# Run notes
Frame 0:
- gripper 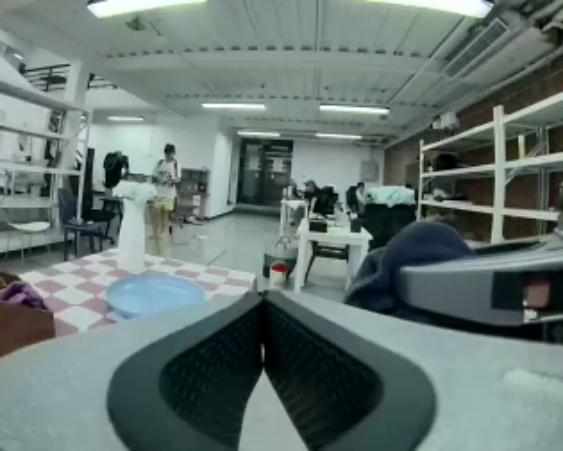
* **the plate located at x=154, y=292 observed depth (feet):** 2.3
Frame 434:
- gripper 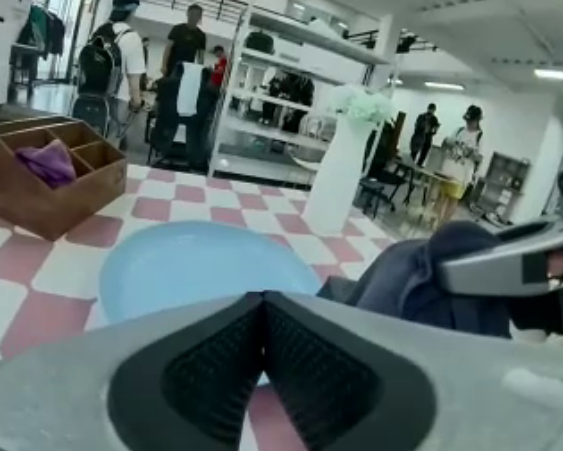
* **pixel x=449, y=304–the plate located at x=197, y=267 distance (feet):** 0.9
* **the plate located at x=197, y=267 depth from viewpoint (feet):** 1.1
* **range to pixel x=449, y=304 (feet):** 0.6
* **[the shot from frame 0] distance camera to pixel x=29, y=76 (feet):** 10.3
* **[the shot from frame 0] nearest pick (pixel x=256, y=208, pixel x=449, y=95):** pixel x=449, y=95
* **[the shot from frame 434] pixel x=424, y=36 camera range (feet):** 10.0
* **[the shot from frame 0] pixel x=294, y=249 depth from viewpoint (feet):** 10.4
